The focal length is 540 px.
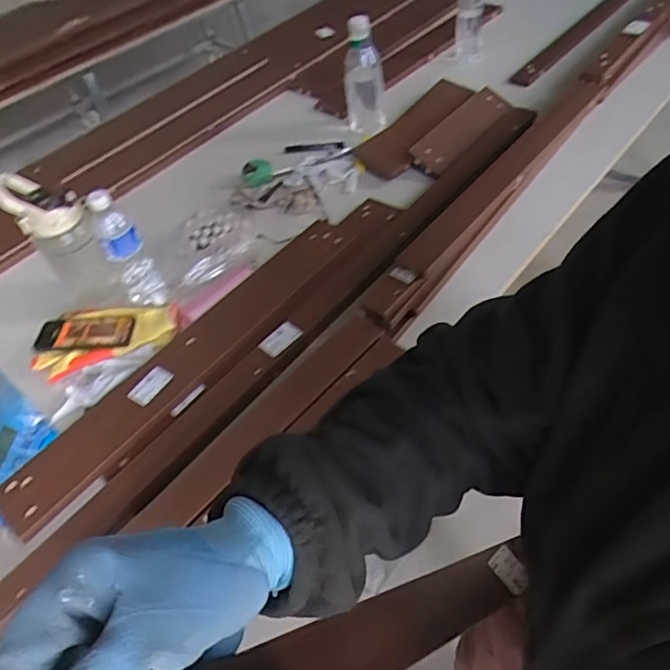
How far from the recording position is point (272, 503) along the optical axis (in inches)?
10.62

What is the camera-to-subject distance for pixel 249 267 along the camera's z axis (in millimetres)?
1049

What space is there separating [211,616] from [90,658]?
4.7 centimetres

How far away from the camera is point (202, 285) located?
1.03 metres

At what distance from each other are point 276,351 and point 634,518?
26.04 inches

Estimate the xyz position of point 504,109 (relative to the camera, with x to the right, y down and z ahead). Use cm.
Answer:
(43.1, -57.6, 136.4)

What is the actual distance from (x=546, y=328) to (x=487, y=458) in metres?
0.10

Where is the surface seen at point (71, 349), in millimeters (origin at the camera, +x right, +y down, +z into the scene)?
(-458, 25, 930)

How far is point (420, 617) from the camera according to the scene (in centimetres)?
37.8

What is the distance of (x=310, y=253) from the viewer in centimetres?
106.0

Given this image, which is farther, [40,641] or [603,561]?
[603,561]

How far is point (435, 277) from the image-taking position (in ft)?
3.01

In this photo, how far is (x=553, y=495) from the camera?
31.8 centimetres

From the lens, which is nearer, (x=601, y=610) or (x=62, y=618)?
(x=62, y=618)

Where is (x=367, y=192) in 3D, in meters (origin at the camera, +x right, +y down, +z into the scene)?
(0.073, -0.322, 1.205)

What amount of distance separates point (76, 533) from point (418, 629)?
52.5 centimetres

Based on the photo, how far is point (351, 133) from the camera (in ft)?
4.72

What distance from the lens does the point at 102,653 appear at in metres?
0.21

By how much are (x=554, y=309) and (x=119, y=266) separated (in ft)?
2.90

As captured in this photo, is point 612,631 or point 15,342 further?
point 15,342

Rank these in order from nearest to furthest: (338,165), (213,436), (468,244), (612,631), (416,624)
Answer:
1. (612,631)
2. (416,624)
3. (213,436)
4. (468,244)
5. (338,165)

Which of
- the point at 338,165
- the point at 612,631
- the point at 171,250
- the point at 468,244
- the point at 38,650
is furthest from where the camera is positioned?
the point at 338,165
